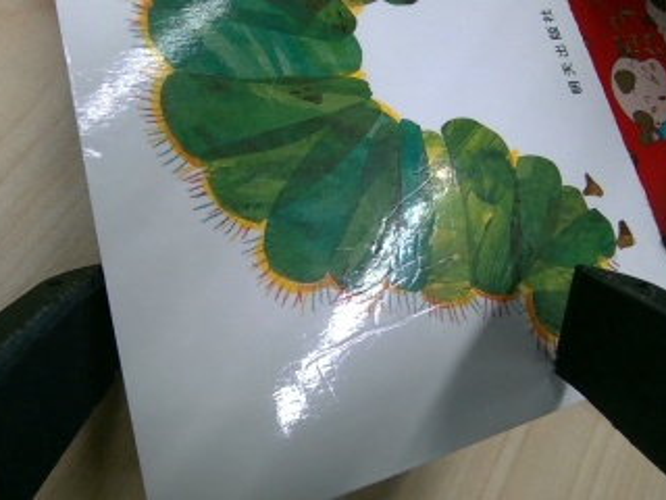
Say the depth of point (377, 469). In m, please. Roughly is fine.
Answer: Looks like 0.09 m.
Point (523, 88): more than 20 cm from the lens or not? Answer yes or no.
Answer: No.
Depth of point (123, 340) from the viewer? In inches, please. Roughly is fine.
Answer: 3 in or so.
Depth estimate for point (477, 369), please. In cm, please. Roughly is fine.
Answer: 10 cm.
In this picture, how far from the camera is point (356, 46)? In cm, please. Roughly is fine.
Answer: 10 cm from the camera.
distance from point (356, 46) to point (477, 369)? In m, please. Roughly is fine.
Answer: roughly 0.07 m
